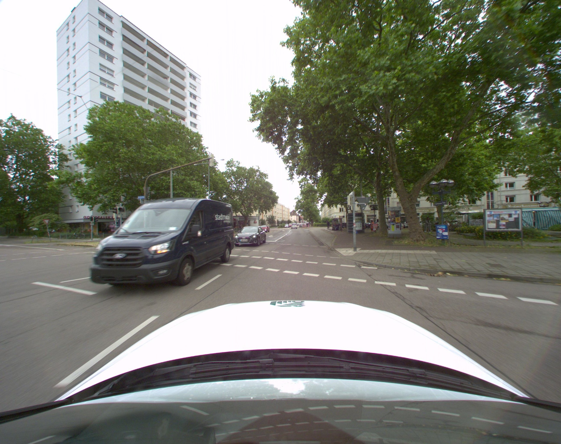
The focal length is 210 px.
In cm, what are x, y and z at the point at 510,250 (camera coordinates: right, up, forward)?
(1069, -136, 993)

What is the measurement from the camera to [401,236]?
20499mm

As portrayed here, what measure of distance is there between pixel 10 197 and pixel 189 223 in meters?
54.1

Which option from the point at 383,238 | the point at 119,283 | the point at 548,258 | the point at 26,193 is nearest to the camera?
the point at 119,283

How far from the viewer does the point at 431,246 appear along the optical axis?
41.1ft

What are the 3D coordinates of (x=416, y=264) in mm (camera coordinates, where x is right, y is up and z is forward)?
(4761, -1561, 7581)

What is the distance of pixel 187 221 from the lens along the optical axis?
695cm

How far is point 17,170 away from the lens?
120ft

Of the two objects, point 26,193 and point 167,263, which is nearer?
point 167,263

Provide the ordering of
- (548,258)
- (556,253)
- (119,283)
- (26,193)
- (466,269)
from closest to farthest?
(119,283)
(466,269)
(548,258)
(556,253)
(26,193)

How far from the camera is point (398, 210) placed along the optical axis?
18465 millimetres

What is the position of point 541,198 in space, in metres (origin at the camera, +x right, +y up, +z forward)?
(55.37, 4.67, 45.16)

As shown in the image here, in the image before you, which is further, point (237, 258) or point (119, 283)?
point (237, 258)

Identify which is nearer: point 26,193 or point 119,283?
point 119,283

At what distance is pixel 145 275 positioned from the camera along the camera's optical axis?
15.1 ft

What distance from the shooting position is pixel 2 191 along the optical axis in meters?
35.1

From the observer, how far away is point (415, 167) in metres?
20.9

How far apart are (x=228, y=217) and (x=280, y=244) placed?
8.29 metres

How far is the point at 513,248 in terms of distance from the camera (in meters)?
10.5

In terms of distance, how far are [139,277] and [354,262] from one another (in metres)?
7.48

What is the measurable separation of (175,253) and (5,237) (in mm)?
72118

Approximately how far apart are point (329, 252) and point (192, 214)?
793cm

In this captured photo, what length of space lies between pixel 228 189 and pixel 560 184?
59137mm
